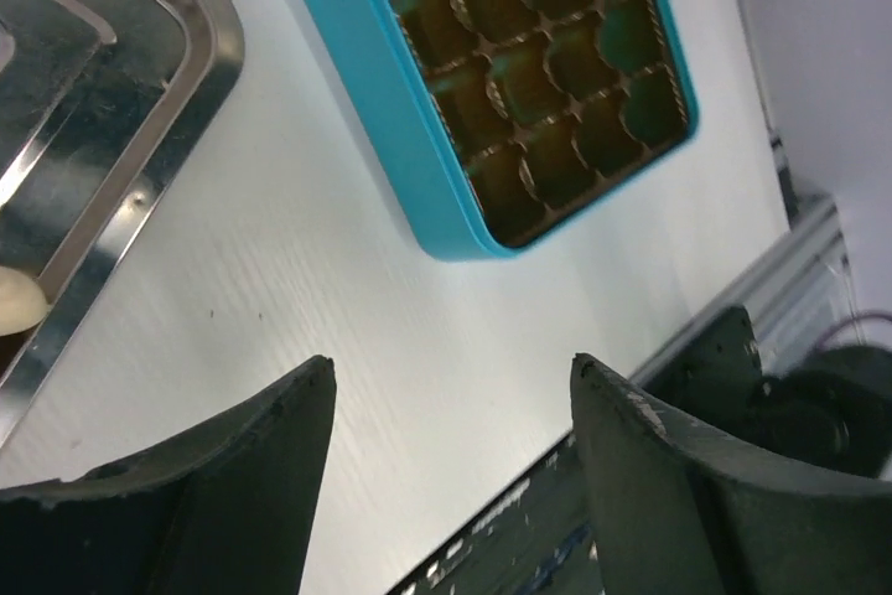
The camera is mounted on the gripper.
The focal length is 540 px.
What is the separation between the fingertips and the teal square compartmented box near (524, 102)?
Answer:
~17.5 cm
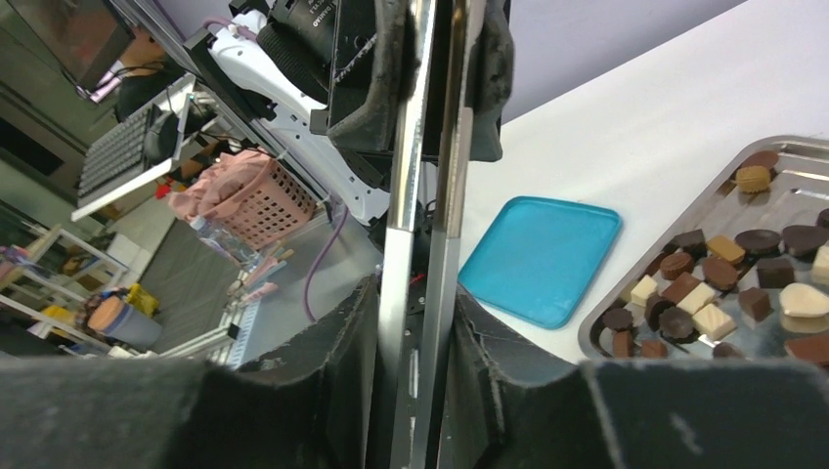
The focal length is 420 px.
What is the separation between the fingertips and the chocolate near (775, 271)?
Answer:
~41.6 cm
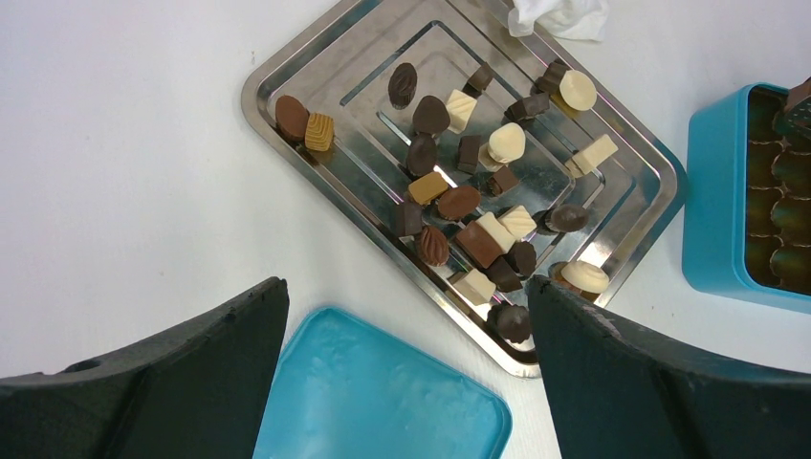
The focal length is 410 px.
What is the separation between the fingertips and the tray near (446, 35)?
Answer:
~30.7 cm
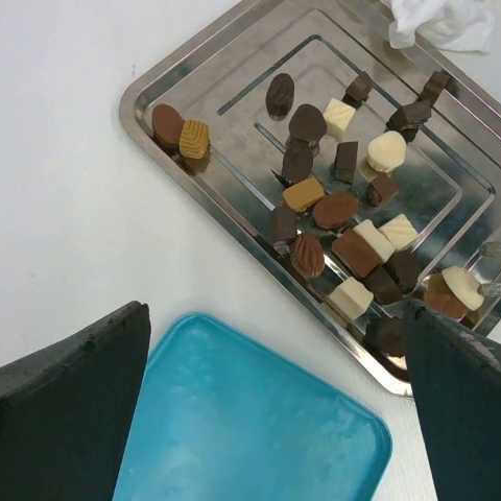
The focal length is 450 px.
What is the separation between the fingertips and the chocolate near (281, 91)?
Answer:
~28.0 cm
